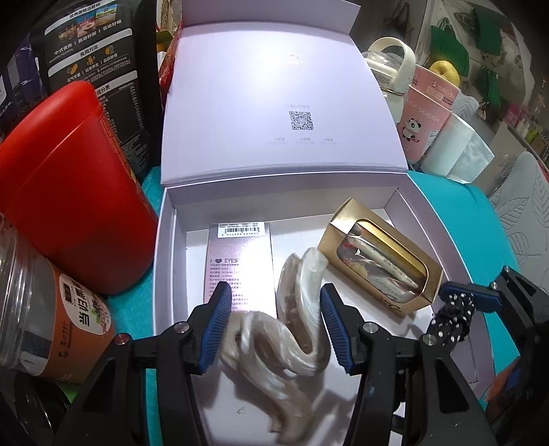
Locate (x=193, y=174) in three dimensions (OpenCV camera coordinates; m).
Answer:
(-0.056, -0.041, 0.138)

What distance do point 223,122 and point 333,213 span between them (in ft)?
0.44

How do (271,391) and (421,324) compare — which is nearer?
(271,391)

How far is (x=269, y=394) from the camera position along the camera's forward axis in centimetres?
8.6

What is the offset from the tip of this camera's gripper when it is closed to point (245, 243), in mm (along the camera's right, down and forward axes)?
(-21, -26, 30)

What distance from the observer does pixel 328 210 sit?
196mm

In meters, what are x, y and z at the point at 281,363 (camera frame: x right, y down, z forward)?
(0.004, 0.071, 0.098)

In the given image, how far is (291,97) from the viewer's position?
0.15m

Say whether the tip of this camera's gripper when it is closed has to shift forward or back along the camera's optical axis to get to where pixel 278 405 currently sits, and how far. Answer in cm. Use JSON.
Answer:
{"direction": "back", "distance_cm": 4.5}

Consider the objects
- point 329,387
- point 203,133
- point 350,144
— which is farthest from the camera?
point 350,144

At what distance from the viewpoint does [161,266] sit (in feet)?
0.36

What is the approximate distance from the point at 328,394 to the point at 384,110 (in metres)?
0.27

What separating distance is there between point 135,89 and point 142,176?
0.336ft

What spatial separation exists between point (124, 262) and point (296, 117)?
0.580ft

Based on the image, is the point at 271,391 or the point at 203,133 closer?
the point at 271,391

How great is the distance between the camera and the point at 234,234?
16.4cm

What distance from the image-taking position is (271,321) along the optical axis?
10.4 centimetres

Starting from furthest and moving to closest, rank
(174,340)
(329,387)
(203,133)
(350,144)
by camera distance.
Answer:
(350,144) → (203,133) → (329,387) → (174,340)

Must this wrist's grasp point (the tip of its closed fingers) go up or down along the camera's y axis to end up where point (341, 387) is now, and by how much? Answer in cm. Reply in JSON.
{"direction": "down", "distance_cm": 7.9}

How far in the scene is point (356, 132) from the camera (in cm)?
16.4

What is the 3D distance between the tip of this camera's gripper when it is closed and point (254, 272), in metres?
0.02

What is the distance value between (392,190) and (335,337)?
0.17 metres

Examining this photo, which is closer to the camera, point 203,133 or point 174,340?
point 174,340

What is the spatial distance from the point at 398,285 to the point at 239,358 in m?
0.12

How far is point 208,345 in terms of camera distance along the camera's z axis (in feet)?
0.24

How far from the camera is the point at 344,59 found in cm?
17.2

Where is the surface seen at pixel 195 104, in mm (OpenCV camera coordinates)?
(-63, -104, 140)
